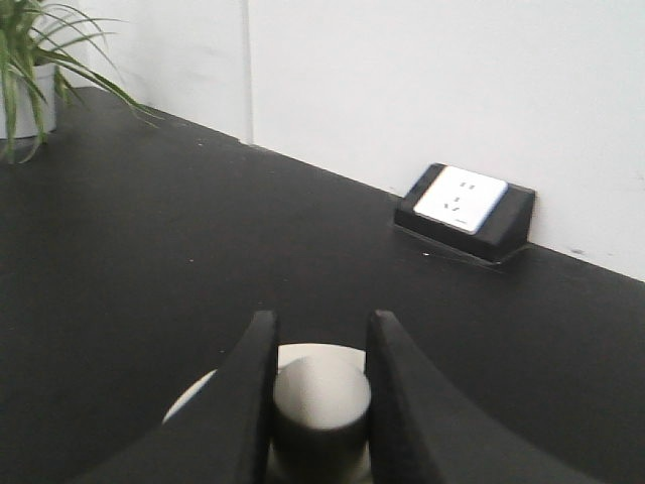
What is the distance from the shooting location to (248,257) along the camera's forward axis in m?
0.578

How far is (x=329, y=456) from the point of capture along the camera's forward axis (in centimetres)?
10.2

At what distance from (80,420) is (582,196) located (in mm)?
552

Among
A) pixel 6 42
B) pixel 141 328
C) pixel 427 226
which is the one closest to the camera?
pixel 141 328

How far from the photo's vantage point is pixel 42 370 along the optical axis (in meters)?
0.398

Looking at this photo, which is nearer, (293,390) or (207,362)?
(293,390)

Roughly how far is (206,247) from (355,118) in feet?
1.119

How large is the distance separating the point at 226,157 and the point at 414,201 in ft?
1.327

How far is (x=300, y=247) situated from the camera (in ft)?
1.980

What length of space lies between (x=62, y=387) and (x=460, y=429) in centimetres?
38.6

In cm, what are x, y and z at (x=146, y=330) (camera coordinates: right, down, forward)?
(-15.7, 9.2, 44.9)

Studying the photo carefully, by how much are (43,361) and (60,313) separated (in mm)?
69

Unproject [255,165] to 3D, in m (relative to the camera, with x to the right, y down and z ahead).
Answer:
(-0.117, -0.111, 0.878)

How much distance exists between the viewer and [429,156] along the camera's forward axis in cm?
71.4

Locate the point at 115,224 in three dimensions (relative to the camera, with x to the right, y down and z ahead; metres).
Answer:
(-0.267, -0.005, 0.646)

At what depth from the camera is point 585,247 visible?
1.948 ft

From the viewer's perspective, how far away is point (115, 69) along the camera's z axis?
1.267 metres

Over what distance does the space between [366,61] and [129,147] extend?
48.1 centimetres

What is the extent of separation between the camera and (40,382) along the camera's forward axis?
387 millimetres

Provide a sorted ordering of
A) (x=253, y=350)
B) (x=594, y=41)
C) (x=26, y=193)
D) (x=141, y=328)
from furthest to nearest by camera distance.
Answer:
(x=26, y=193), (x=594, y=41), (x=141, y=328), (x=253, y=350)

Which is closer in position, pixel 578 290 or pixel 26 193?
pixel 578 290

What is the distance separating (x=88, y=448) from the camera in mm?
333

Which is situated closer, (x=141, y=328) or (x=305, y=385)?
(x=305, y=385)
